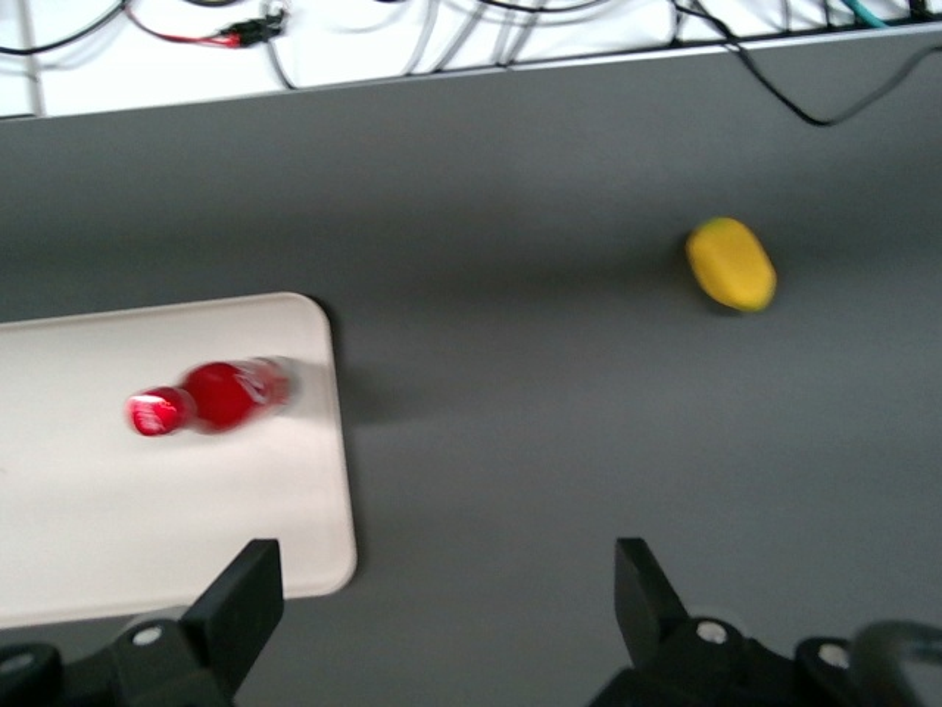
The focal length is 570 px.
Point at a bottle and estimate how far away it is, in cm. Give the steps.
Position in the image: (221, 394)
Edges: (205, 364), (211, 432)
Apparent span = √((211 − 205)² + (432 − 364)²) = 68 px
Real span ≈ 4.5 cm
Depth = focal length × real span ÷ apparent span = 570 × 4.5 ÷ 68 = 37.7 cm
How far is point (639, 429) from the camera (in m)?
0.506
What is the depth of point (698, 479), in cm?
50.8
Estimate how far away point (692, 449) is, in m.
0.507
